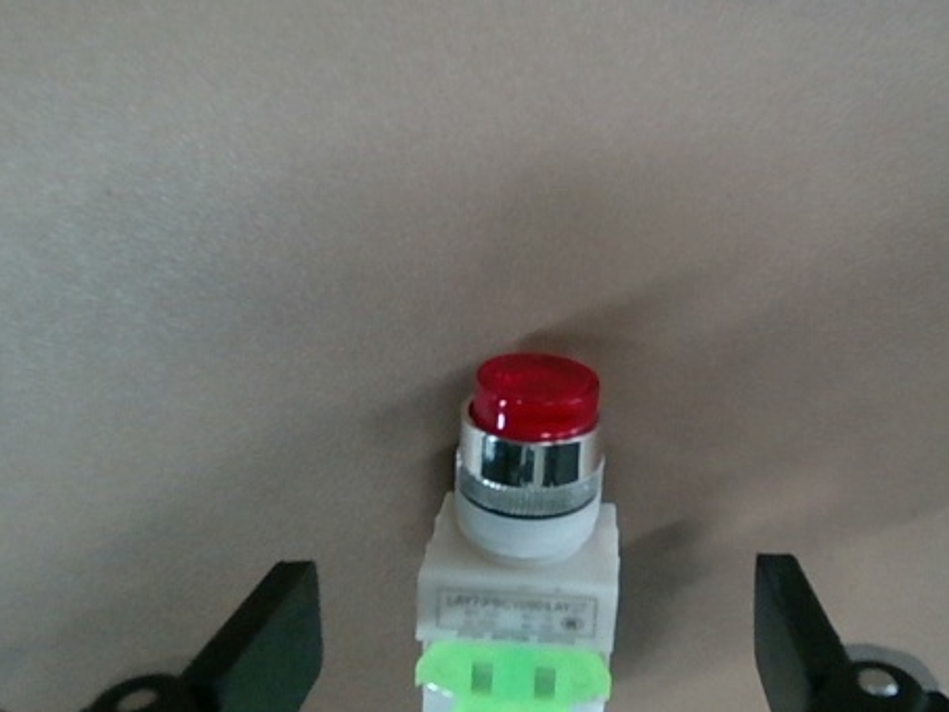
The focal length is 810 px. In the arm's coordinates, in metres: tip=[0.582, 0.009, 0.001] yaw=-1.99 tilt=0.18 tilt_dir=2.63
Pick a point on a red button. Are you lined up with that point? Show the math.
Red button: at (522, 572)
Going straight down, the gripper lands at: (540, 581)
Error right in the picture ≈ -0.001 m
Error up in the picture ≈ 0.010 m
Picture right, in the arm's axes = (cos(yaw), sin(yaw)) = (cos(-1.99), sin(-1.99)) = (-0.407, -0.913)
Picture up, in the arm's axes = (-sin(yaw), cos(yaw)) = (0.913, -0.407)
Move = error right * picture right + error up * picture up = -0.001 * (-0.407, -0.913) + 0.010 * (0.913, -0.407) = (0.010, -0.003) m
Target = tip + move = (0.582, 0.009) + (0.010, -0.003) = (0.592, 0.006) m
Length of the move = sqrt(0.010^2 + (-0.003)^2) = 0.010 m
Lined up (within 0.02 m)? 0.010 < 0.02, so yes
